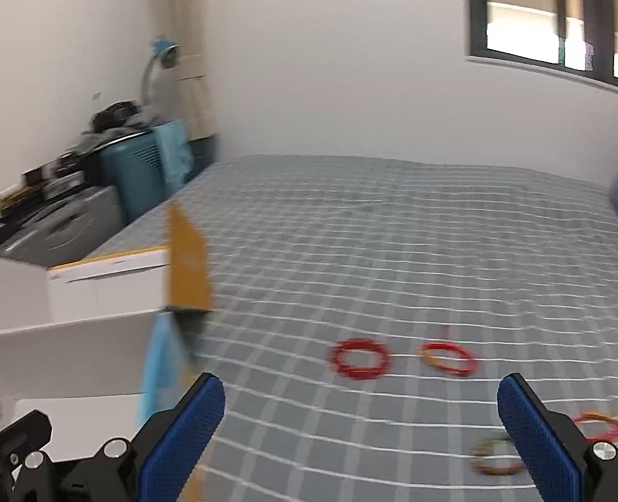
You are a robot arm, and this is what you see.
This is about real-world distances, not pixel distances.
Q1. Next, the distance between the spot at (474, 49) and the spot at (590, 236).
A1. 71.2 cm

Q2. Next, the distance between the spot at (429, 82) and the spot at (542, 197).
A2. 52.8 cm

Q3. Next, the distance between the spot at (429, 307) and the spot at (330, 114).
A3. 88.9 cm

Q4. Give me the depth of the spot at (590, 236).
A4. 66.6 cm

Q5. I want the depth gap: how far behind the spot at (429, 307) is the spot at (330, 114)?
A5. 66.3 cm

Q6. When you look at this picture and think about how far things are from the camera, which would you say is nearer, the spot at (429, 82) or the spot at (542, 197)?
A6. the spot at (542, 197)

